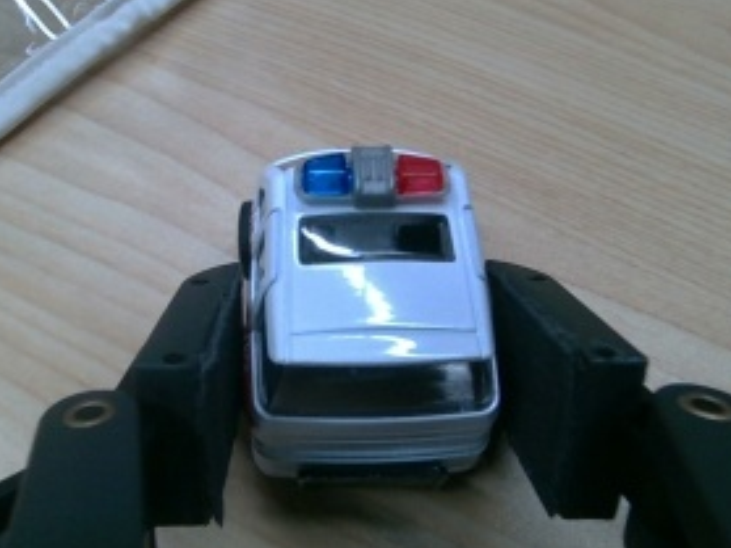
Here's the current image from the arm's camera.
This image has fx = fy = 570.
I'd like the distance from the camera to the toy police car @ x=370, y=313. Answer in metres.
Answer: roughly 0.077 m
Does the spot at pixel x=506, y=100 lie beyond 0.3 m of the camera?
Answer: no
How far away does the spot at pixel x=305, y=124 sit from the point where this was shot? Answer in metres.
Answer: roughly 0.143 m
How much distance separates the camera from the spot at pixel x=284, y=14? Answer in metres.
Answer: roughly 0.164 m
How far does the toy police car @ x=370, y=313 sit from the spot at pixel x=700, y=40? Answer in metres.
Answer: roughly 0.152 m
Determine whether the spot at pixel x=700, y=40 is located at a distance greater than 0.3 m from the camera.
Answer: no
